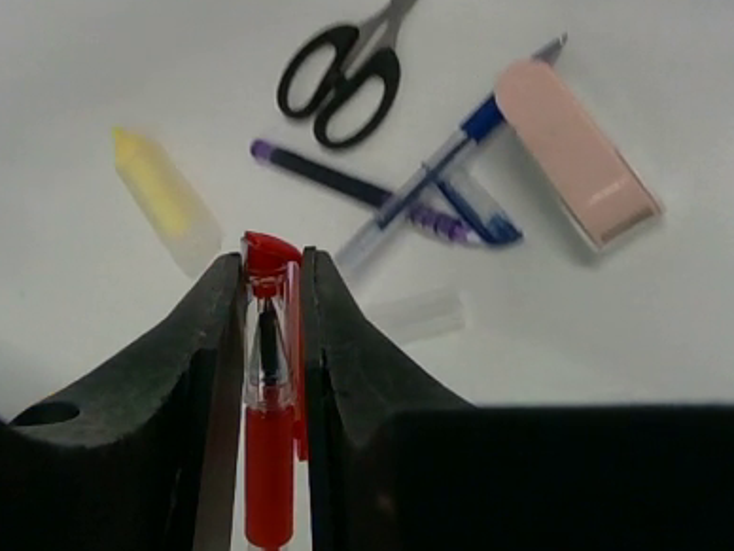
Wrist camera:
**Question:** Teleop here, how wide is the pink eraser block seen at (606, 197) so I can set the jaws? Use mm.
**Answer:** roughly 22 mm

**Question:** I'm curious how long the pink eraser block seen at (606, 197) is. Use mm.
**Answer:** roughly 65 mm

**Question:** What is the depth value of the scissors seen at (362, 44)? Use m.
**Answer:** roughly 0.336 m

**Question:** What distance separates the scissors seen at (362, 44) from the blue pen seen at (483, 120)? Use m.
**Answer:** roughly 0.075 m

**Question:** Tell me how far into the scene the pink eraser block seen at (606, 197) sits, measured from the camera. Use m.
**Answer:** roughly 0.234 m

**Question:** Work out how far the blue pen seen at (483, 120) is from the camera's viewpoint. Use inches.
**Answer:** roughly 11.3 in

